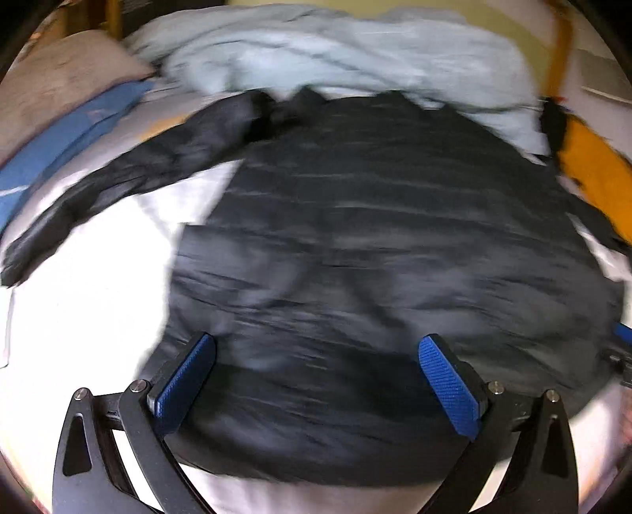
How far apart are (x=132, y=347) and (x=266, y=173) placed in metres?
0.170

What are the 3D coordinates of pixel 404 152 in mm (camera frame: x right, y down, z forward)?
(100, -124, 239)

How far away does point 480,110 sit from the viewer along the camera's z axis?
0.433m

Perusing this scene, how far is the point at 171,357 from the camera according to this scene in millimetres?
102

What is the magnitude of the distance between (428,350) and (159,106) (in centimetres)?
68.2

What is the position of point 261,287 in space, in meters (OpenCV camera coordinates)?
(-0.028, 0.012, 0.127)

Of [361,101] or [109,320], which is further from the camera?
[361,101]

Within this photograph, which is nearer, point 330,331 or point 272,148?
point 330,331

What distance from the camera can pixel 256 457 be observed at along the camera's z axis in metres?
0.078

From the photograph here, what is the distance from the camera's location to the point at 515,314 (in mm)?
118

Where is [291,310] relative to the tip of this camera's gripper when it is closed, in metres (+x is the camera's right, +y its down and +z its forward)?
(-0.011, -0.011, -0.010)

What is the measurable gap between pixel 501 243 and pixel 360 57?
490 millimetres

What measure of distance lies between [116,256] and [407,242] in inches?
8.44

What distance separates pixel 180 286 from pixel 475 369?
0.174 m

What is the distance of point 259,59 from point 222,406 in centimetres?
59.2

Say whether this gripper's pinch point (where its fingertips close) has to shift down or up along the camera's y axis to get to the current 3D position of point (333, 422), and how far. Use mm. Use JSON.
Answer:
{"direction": "down", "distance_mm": 34}

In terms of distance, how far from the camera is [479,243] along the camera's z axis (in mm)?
157

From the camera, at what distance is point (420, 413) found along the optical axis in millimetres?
89

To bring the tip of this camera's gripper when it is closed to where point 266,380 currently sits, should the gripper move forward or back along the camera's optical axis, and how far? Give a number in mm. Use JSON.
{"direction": "back", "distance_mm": 29}

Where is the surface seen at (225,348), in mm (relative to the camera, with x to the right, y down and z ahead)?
(-44, 42, 110)

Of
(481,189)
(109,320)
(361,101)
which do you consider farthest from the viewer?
(361,101)

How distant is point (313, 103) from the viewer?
0.323 meters

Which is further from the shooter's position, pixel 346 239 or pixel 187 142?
pixel 187 142

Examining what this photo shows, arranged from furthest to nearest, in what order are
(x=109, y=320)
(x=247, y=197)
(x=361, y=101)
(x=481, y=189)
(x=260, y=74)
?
(x=260, y=74), (x=361, y=101), (x=481, y=189), (x=247, y=197), (x=109, y=320)

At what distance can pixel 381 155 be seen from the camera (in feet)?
0.760

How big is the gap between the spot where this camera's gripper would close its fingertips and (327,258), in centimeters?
4.1

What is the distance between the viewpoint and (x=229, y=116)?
228mm
